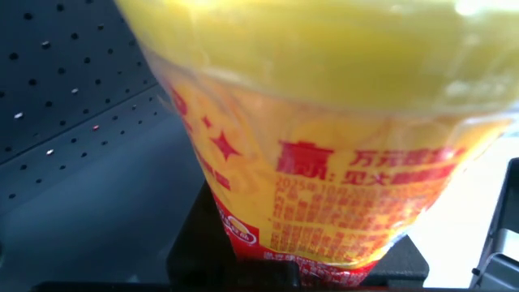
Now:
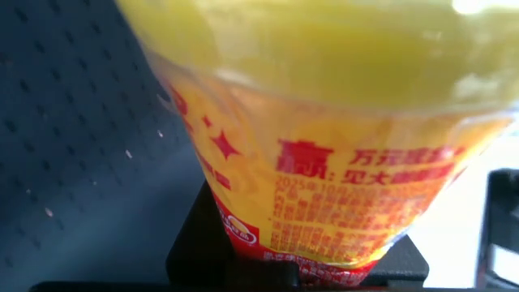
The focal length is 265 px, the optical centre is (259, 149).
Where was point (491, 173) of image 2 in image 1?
[510, 161]
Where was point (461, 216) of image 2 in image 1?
[474, 200]
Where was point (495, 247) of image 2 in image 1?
[507, 231]
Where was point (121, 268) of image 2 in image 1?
[136, 200]
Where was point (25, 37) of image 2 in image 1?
out of view
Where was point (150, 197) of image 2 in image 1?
[167, 143]
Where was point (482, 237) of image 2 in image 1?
[494, 221]
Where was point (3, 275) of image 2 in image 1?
[34, 192]
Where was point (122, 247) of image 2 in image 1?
[139, 183]
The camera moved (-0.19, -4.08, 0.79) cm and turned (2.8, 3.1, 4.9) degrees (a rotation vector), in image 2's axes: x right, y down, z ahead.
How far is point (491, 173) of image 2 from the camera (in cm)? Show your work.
Match in image 1: (510, 161)
Lens distortion: small
Corrected for the turn = (510, 161) rotated by (-2.8, -3.1, -4.9) degrees = (485, 153)
Shift in y = 153 - 173 = -20 px
Pixels from centre = 153 - 149 = 4 px
Depth = (focal length * move down - pixels from centre * move ahead) / shift = (265 * (-4.08) - 4 * 0.79) / (-20) = (-1081.2 - 3.16) / (-20) = -1084.36 / (-20) = 54.2 cm
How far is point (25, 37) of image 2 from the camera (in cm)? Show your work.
Match in image 1: out of view, so can't triangulate
Depth ≈ 20.0 cm
